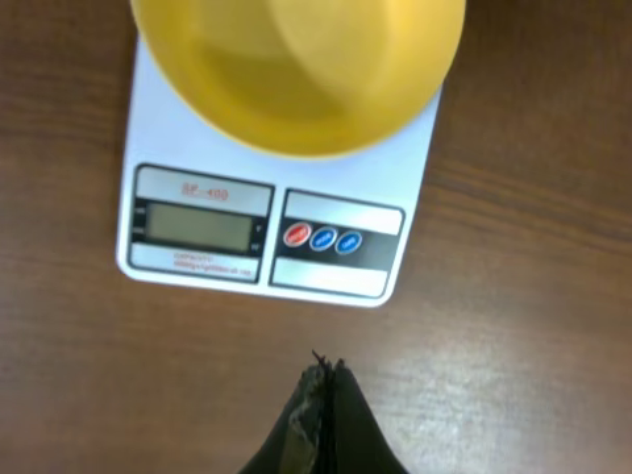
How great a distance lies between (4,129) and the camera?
0.219 m

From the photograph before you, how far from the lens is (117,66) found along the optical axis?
0.221 m

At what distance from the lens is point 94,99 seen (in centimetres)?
22.2

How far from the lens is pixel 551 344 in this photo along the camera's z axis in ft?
0.968

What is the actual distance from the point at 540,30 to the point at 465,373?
22.5 centimetres

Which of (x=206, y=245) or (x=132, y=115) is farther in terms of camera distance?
(x=206, y=245)

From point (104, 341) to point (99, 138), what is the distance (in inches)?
4.41

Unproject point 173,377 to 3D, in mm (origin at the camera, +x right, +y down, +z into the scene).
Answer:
(-84, 83, 256)

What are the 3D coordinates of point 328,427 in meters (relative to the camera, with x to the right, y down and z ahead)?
(0.002, 0.030, 0.066)

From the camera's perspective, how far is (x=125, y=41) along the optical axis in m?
0.220

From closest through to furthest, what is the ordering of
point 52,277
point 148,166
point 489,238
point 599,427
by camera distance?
point 148,166, point 52,277, point 489,238, point 599,427

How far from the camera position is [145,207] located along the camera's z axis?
21.7 cm

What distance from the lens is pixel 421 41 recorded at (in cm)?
17.8

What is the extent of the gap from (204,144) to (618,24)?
26.6cm

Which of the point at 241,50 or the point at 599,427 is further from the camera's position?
the point at 599,427

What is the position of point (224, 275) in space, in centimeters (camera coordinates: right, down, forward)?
(-4.9, 2.1, 23.4)

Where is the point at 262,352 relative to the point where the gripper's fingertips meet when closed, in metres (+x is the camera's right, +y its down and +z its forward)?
(-0.036, 0.036, 0.167)

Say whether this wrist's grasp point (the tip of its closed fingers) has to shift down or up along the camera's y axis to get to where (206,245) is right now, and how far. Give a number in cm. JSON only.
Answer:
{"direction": "up", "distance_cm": 2.9}

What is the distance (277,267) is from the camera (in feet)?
0.777

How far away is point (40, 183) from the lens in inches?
8.89

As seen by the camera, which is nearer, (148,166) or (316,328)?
(148,166)

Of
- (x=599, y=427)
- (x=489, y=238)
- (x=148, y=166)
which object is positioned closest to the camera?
(x=148, y=166)

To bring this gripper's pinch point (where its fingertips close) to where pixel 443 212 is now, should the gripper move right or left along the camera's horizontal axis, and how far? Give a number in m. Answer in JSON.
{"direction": "right", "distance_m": 0.076}

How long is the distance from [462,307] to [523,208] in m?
0.076

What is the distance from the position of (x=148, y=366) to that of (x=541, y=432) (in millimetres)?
281

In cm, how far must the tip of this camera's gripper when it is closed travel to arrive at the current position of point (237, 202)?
14.4

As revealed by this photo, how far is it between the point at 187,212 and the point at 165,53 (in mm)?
86
